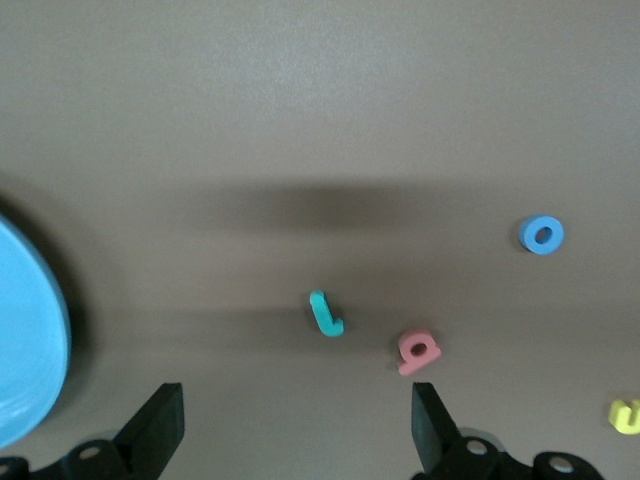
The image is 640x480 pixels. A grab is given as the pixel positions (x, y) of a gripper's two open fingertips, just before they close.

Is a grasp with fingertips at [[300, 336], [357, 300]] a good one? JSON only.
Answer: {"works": true}

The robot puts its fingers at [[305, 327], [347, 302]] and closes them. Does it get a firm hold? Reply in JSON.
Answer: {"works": true}

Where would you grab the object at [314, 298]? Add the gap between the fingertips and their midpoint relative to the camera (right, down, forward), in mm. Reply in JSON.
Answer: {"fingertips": [[301, 323], [348, 299]], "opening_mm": 36, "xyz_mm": [1, 45, 258]}

